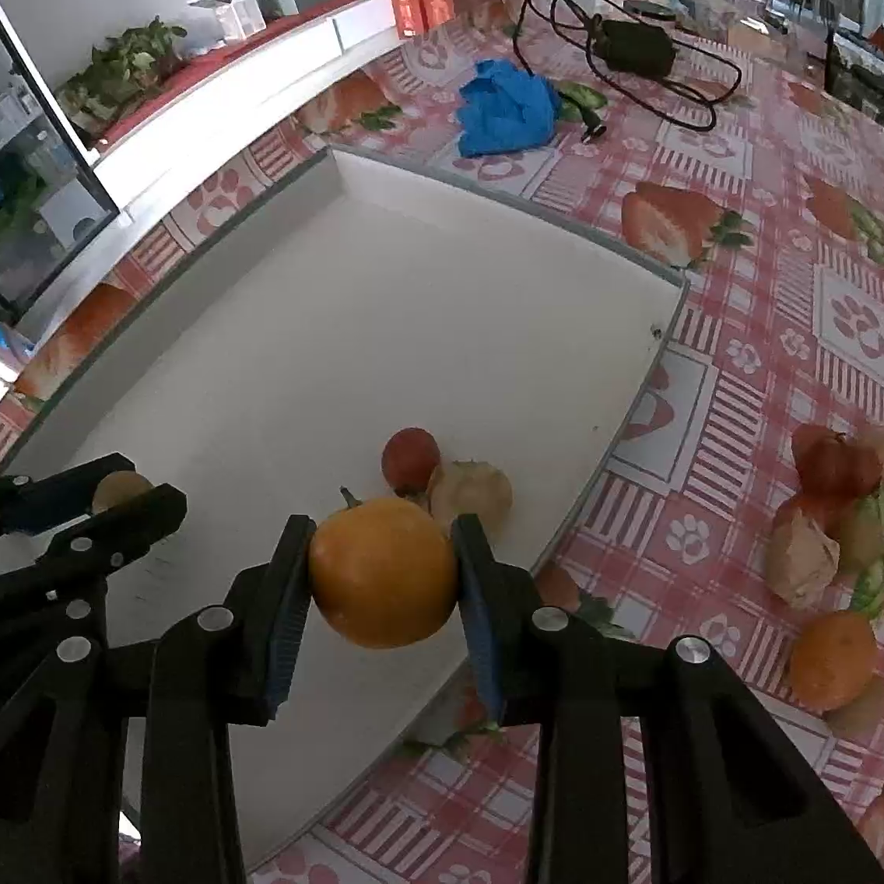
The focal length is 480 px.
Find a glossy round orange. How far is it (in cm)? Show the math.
Pixel: (380, 559)
Endpoints: (312, 595), (453, 553)
Span in pixels = sqrt((453 - 312)**2 + (595 - 553)**2) = 147 px
Physical span ~ 3.1 cm
Depth = focal length * physical span / span in pixels = 480 * 3.1 / 147 = 10.1 cm
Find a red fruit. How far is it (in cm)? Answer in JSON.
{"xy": [410, 457], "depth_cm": 16.2}
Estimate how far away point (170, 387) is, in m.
0.224
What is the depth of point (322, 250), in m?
0.251
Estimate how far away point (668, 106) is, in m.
0.286
